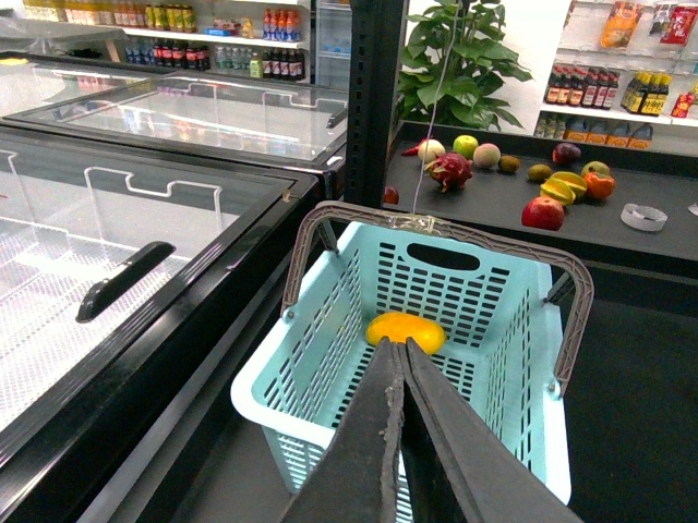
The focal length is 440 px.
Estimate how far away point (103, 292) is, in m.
0.535
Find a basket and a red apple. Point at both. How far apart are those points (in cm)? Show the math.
Basket: at (491, 300), depth ≈ 64.5 cm
Red apple: at (543, 213), depth ≈ 105.0 cm
Offset in the image plane ≈ 31.6 cm
Depth offset = 105.0 − 64.5 = 40.5 cm
Straight-line distance = √(offset in the image plane² + depth offset²) = √(31.6² + 40.5²) = 51.4 cm
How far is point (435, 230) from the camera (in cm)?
41.5
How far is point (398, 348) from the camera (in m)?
0.091
